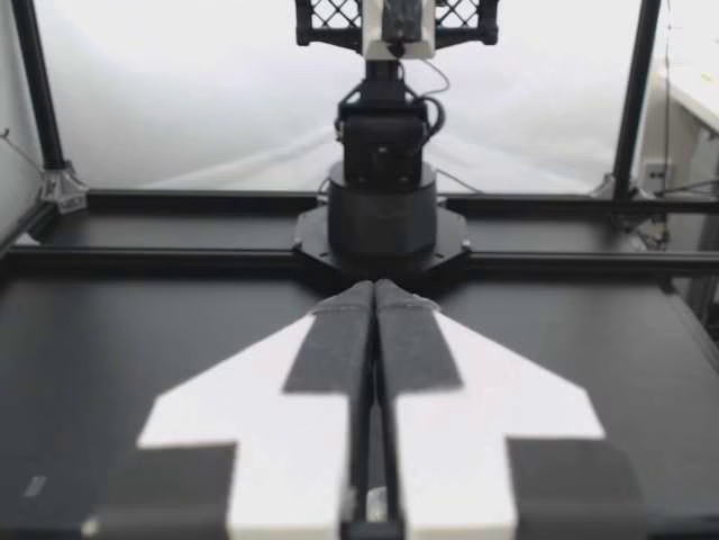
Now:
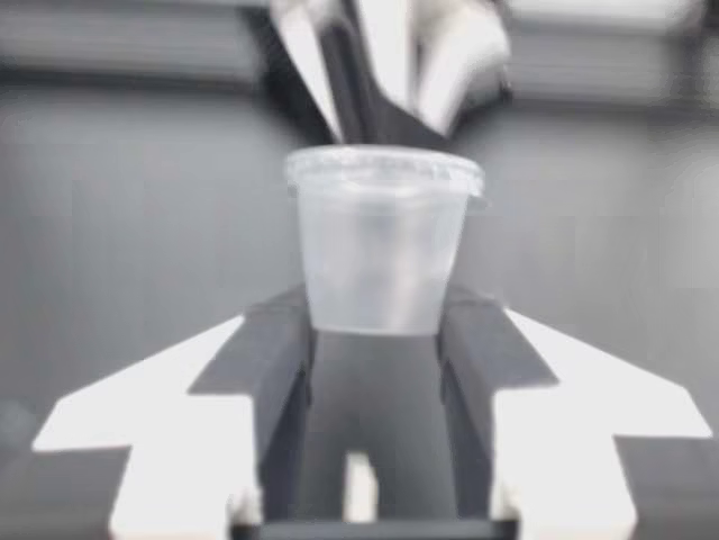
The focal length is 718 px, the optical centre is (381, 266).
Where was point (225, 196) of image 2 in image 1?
[270, 332]
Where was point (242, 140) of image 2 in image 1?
[277, 289]
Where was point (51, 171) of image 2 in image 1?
[147, 320]
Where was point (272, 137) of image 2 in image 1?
[298, 286]
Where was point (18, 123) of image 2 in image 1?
[117, 285]
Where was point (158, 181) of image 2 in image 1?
[223, 324]
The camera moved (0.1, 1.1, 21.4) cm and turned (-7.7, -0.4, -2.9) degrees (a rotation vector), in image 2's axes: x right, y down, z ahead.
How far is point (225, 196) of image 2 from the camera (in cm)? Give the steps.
In image 1: (270, 332)
Lens distortion: small
Without the rotation = (270, 332) rotated by (7.7, 0.4, 2.9) degrees = (275, 230)
Disparity in x = 275 - 225 = 50 px
Pixels from centre = 275 - 381 = -106 px
Depth = (focal length * move right - pixels from centre * move ahead) / disparity = (718 * 0.1 - (-106) * 21.4) / 50 = (71.8 - (-2268.4)) / 50 = 2340.2 / 50 = 46.8 cm
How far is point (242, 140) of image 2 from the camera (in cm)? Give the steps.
In image 1: (277, 289)
Lens distortion: small
Without the rotation = (277, 289) rotated by (7.7, 0.4, 2.9) degrees = (283, 187)
Disparity in y = 187 - 140 = 47 px
Pixels from centre = 187 - 266 = -79 px
Depth = (focal length * move down - pixels from centre * move ahead) / disparity = (718 * 1.1 - (-79) * 21.4) / 47 = (789.8 - (-1690.6)) / 47 = 2480.4 / 47 = 52.8 cm
